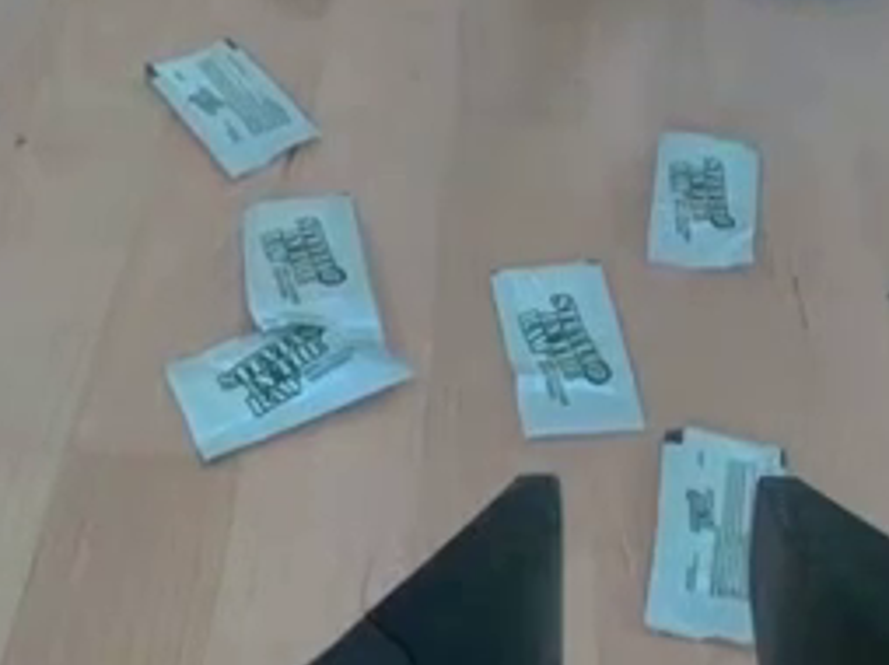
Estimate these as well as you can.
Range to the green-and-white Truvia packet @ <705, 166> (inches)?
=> About 15.4 inches
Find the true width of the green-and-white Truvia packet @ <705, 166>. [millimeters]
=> About 35 millimeters
